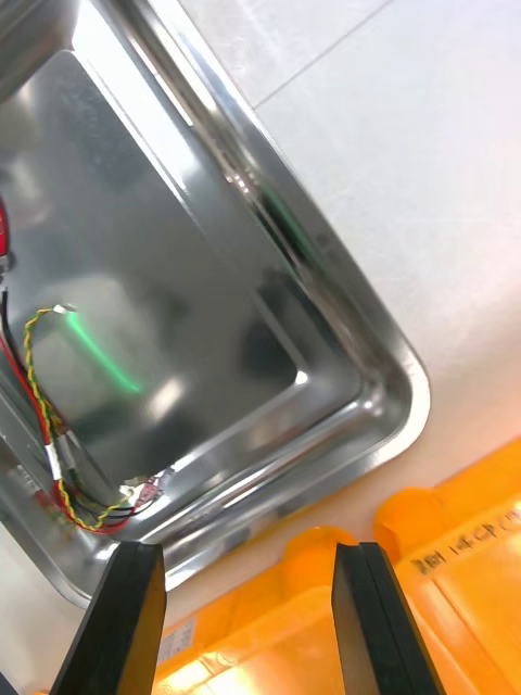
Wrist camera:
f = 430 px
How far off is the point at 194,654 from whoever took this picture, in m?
0.221 metres.
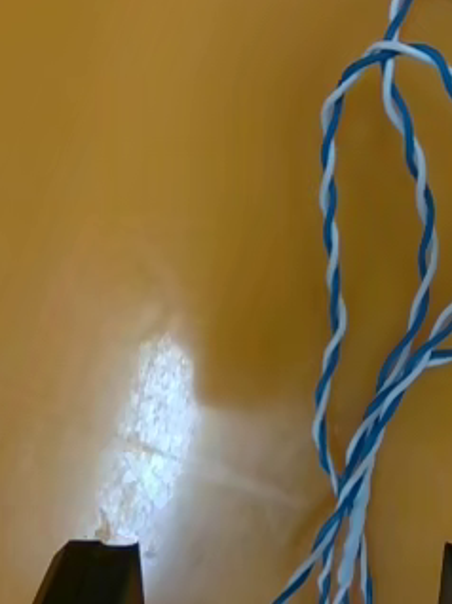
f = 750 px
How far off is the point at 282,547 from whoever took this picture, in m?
0.146 metres.
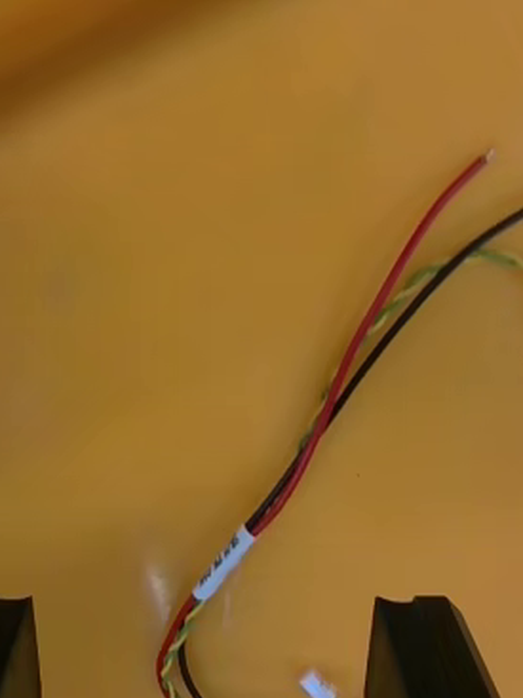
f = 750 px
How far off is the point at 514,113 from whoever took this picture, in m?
0.151 metres.
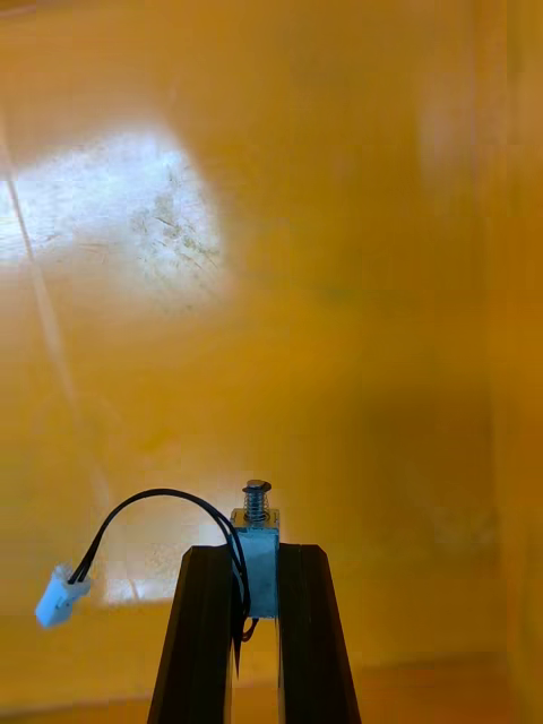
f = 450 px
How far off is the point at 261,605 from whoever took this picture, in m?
0.098 metres.
